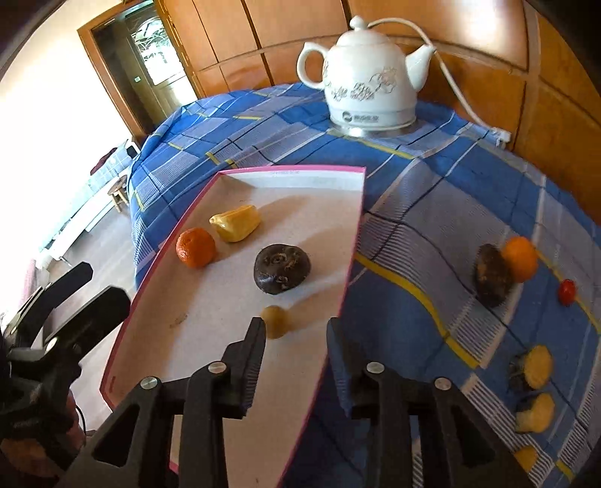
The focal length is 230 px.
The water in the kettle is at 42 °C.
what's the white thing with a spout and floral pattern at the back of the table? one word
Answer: Kettle
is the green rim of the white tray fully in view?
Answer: The rim is pink, not green.
Taking 7.2 centimeters as the threshold, is the dark brown fruit seen at x=282, y=267 beyond it from the camera? True or false?
Answer: true
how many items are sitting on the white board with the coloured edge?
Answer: Four items
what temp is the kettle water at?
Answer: The kettle water is at 42 °C.
From where this photo was taken, how far away is pixel x=358, y=398?
Answer: about 6.8 centimeters
